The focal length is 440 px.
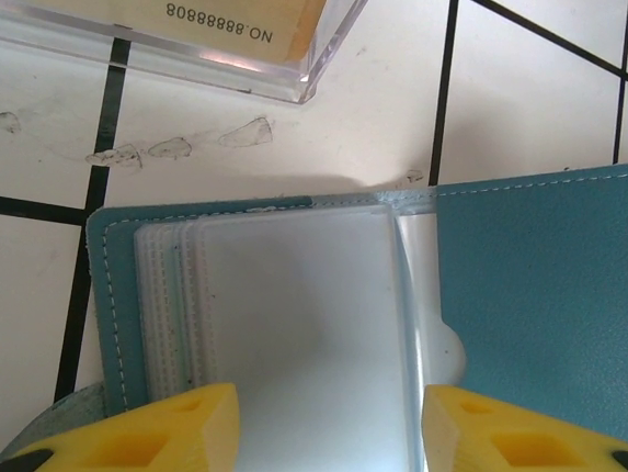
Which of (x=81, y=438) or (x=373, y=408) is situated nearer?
(x=81, y=438)

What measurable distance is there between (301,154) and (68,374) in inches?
3.24

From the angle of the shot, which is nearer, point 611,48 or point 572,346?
point 572,346

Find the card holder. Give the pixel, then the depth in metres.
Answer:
[557, 288], 0.112 metres

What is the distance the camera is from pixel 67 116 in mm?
103

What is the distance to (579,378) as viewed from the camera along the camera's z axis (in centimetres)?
11.1

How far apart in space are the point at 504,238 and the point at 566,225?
16 mm

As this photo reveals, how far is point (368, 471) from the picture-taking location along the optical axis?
4.59 inches

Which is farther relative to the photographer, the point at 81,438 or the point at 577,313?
the point at 577,313

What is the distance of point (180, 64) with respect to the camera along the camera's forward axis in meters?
0.11

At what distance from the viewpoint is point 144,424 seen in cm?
7.3

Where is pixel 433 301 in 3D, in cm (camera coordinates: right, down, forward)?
(3.6, 2.0, 13.0)

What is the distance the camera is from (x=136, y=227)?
0.339 ft

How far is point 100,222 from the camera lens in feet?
0.34

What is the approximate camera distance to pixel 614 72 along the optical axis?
18.9 centimetres

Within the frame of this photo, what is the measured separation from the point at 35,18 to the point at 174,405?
89mm

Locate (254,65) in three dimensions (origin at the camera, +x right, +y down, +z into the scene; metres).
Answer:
(-0.016, -0.045, 0.116)

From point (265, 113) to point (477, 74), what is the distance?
8.3 cm
